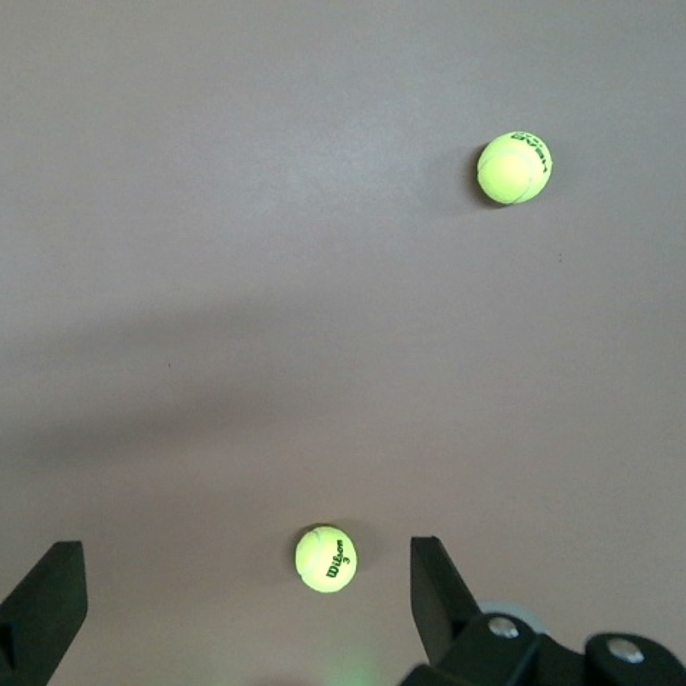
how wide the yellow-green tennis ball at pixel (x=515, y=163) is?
Just about 65 millimetres.

